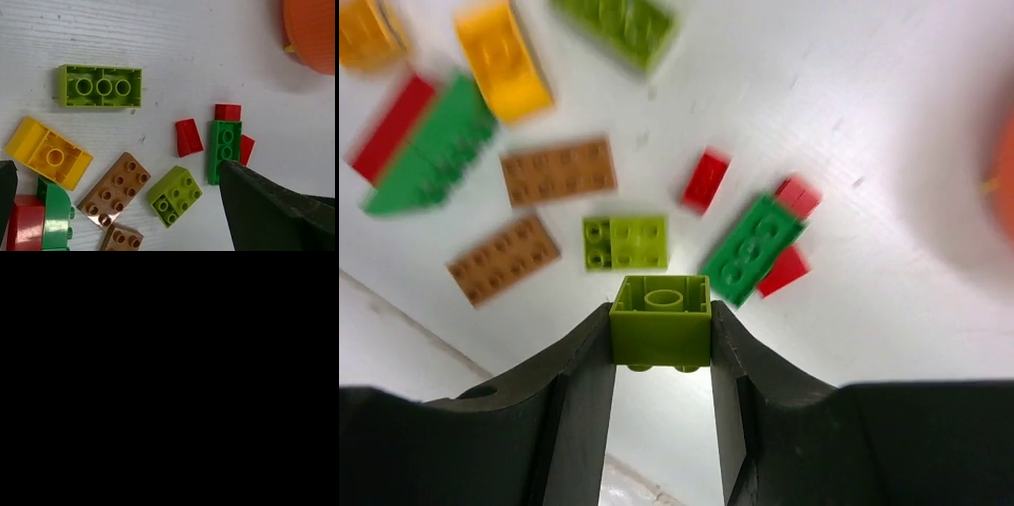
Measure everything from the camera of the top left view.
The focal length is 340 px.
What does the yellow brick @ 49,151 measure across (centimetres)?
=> 3.3
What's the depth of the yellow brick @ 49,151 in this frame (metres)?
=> 0.251
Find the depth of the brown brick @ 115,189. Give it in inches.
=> 11.5
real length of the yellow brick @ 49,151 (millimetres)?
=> 60
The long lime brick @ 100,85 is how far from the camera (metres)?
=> 0.276
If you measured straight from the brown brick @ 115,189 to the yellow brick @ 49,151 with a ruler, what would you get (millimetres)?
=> 71
